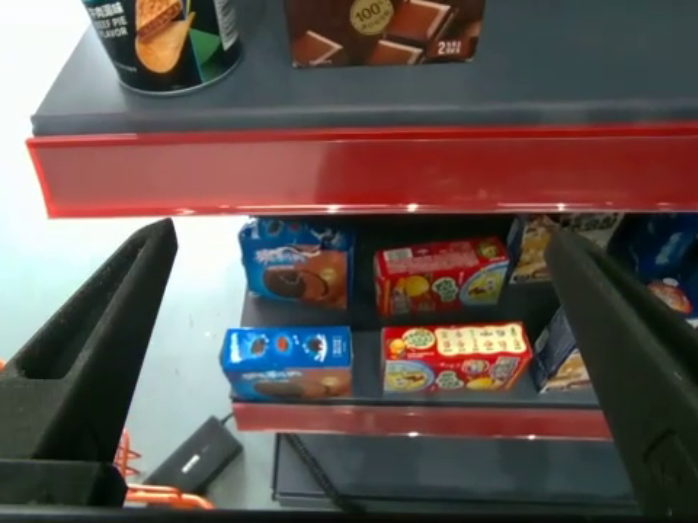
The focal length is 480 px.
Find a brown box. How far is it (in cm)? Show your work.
Pixel: (343, 31)
Edges: (288, 33), (479, 33)
Apparent span = 479 − 288 = 191 px
Real span ≈ 8.7 cm
Depth = focal length × real span / apparent span = 480 × 8.7 / 191 = 21.9 cm
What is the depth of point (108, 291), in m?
0.099
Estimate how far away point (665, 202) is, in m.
0.220
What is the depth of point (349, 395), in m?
0.536
